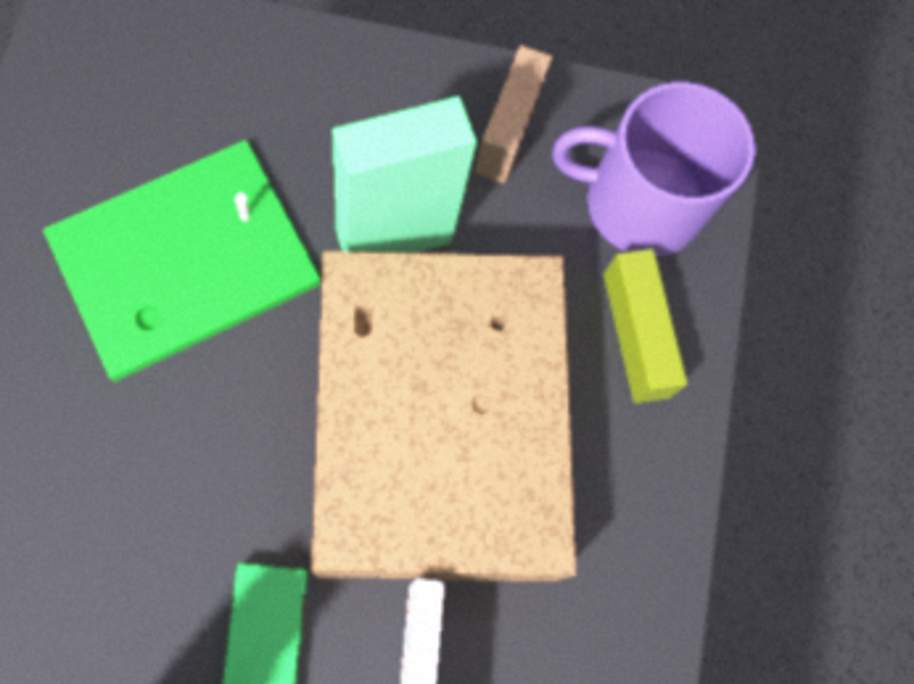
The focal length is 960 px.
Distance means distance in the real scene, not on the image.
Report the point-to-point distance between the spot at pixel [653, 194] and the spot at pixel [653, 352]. Around 4.1 in
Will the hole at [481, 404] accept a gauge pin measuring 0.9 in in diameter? No
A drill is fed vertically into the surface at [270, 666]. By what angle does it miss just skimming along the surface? Around 90 degrees
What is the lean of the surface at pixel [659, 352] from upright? Around 89 degrees
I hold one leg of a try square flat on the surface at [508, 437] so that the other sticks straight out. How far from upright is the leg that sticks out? Around 0 degrees
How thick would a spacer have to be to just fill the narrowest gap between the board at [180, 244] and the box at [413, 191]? Around 0.9 in
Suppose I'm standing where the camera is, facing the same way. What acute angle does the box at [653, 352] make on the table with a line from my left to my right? Around 80 degrees
